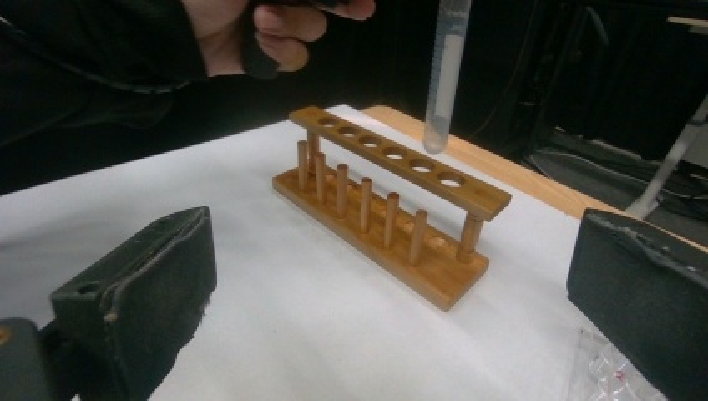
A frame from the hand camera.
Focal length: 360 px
The spot at (510, 92) lies at roughly one thousand four hundred sixty-seven millimetres from the camera.
Measured from the camera, the farther of the spot at (262, 184) and the spot at (264, 44) is the spot at (262, 184).
The distance from the camera to the spot at (465, 59) comes out to one thousand four hundred seventy-one millimetres.
From the lens, the spot at (658, 381) is about sixty-six millimetres away.
Relative to the camera, the spot at (690, 122) sits at a depth of one thousand two hundred seventy-one millimetres.
Taking depth into account, the spot at (510, 92) and the spot at (411, 184) are one thousand two hundred forty-one millimetres apart.
Seen from the camera, the spot at (411, 184) lies at a depth of four hundred forty-seven millimetres.
